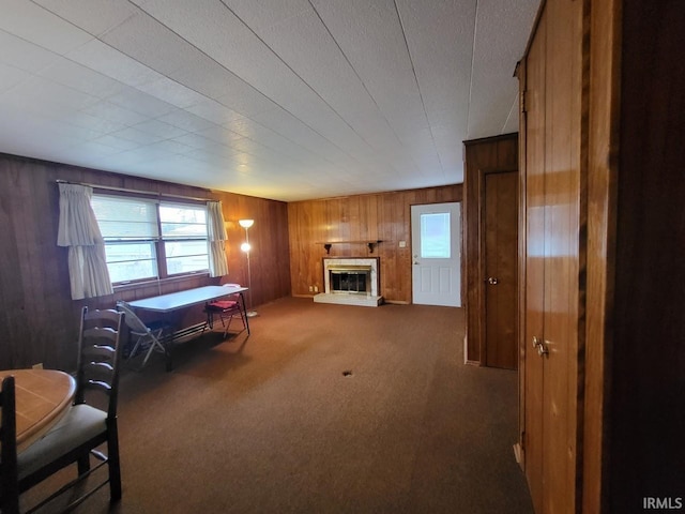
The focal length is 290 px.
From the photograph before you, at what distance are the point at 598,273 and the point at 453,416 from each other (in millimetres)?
1944

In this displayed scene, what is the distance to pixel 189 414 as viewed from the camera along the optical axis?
2320 mm

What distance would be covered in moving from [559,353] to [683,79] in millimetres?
801

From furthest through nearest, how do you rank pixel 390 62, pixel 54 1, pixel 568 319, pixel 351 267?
pixel 351 267 > pixel 390 62 > pixel 54 1 > pixel 568 319

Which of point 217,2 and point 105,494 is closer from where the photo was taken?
point 217,2

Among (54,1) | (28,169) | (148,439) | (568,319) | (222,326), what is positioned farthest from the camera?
(222,326)

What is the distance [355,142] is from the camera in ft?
9.27

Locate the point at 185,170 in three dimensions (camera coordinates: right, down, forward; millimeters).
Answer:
(-1977, -1087, 3607)

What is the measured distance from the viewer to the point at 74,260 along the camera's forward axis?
10.2ft

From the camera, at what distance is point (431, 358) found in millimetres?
3207

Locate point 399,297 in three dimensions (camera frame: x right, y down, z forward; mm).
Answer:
(1178, 825, 5883)

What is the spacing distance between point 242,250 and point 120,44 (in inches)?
173

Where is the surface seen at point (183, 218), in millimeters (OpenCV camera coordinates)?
(-2500, -598, 4500)

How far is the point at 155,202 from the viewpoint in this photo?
4055mm

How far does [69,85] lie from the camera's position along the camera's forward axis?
64.6 inches

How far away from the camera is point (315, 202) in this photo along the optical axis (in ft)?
21.8

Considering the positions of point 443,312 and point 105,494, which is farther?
point 443,312

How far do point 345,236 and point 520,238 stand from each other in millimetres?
4839

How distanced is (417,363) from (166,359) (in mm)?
2761

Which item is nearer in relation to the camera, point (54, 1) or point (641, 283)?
point (641, 283)

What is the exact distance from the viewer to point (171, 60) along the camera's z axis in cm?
146

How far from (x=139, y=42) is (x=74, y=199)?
8.91 ft

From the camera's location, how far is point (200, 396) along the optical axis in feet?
8.48
